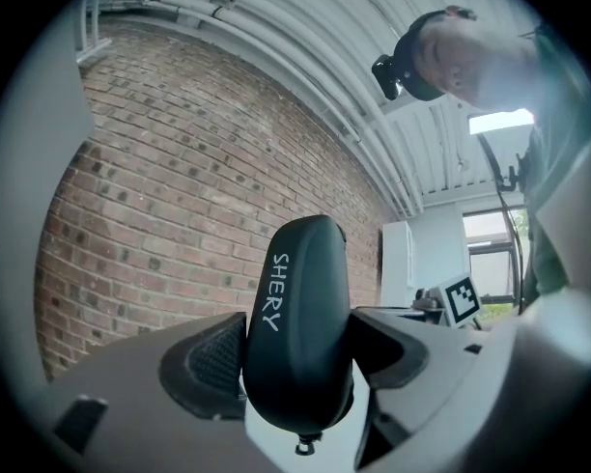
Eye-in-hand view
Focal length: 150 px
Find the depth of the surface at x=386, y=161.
The depth of the surface at x=386, y=161 is 128.1cm.
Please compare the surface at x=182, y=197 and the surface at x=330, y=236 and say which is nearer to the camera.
Of the two, the surface at x=182, y=197 and the surface at x=330, y=236, the one nearest the camera is the surface at x=330, y=236.
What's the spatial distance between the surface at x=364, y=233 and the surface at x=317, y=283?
The distance separating the surface at x=364, y=233 and the surface at x=317, y=283 is roughly 132.0cm.
